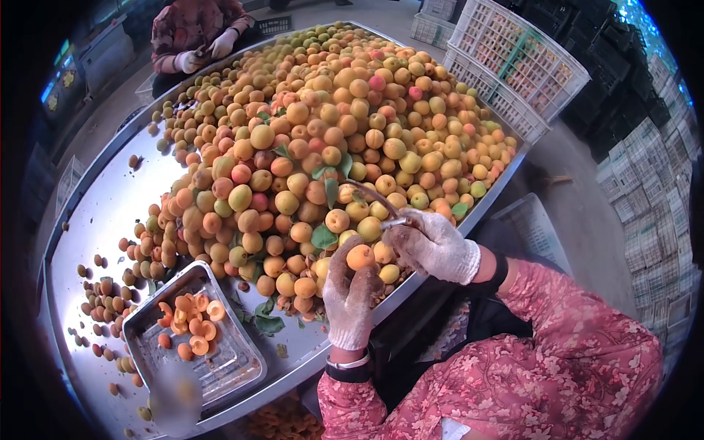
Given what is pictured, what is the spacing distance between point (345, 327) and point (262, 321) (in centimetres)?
21.4

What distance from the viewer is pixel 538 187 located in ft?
3.638

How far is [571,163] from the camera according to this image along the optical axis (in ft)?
4.773

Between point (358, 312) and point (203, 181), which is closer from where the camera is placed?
point (358, 312)

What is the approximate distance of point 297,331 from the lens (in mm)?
363

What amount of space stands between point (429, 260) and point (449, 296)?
394mm

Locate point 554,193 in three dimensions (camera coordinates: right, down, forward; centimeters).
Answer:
(130.9, -13.2, 115.0)

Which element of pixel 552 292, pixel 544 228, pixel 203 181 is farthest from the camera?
pixel 544 228

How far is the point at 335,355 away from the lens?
258mm

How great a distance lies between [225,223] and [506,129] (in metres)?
0.894

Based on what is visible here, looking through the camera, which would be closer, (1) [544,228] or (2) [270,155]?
(2) [270,155]

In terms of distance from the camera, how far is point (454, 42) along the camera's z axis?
63.2 centimetres

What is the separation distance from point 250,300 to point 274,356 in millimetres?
120

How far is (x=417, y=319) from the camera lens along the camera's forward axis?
0.594m

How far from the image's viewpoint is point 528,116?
0.599m

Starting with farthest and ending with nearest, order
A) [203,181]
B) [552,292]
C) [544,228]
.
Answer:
[544,228], [203,181], [552,292]

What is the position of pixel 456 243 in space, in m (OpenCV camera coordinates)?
(0.101, 0.034, 0.234)

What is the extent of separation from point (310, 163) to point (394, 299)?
0.922 ft

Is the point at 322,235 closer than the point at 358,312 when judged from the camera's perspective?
No

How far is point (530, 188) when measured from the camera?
1.091 meters

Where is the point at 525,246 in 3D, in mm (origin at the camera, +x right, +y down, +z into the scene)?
(773, 164, 881)

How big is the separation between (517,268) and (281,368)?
0.436 metres

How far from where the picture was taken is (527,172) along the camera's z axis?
115.9 centimetres
